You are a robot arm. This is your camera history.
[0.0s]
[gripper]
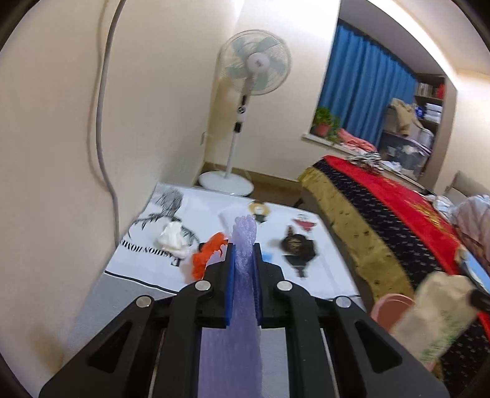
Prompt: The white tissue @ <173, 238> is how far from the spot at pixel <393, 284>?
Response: 603 mm.

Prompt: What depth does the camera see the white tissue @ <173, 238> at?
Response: 327 mm.

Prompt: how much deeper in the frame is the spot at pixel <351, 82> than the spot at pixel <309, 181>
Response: 635 mm.

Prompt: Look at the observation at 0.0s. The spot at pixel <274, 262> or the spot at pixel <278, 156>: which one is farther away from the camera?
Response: The spot at pixel <278, 156>.

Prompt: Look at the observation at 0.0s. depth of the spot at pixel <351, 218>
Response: 698 mm.

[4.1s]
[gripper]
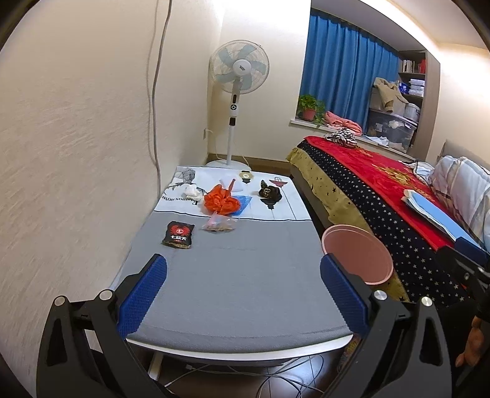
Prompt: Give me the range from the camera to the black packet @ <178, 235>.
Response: 437 mm.

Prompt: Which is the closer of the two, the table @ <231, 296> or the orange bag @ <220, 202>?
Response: The table.

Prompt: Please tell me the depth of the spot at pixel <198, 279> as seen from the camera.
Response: 346 mm.

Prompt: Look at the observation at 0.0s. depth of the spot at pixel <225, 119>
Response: 1383 mm.

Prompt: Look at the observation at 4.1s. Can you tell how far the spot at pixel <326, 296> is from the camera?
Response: 331 mm.

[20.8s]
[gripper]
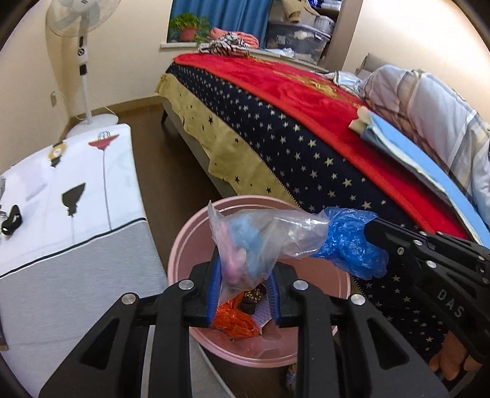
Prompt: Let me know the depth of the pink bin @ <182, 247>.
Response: 234 mm.

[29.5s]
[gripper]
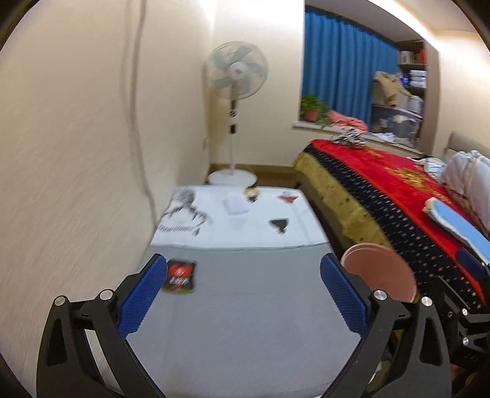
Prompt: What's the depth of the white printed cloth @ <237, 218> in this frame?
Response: 575 mm.

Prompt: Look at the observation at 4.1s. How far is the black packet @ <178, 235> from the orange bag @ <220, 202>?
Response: 156 mm.

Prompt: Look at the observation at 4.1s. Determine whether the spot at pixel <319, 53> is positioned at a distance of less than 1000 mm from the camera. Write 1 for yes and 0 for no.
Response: 0

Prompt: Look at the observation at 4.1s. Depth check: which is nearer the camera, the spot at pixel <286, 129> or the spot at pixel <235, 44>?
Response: The spot at pixel <235, 44>.

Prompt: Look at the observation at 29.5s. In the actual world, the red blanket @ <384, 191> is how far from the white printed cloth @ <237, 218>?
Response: 518 mm.

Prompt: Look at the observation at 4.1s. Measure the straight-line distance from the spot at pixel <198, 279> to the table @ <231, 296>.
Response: 74 mm.

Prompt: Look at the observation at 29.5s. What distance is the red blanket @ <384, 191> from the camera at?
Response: 542 mm.

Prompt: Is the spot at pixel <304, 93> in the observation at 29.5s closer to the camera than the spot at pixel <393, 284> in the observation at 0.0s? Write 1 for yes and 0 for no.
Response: 0

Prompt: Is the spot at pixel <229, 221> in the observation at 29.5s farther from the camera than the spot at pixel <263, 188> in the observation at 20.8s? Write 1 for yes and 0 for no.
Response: 1

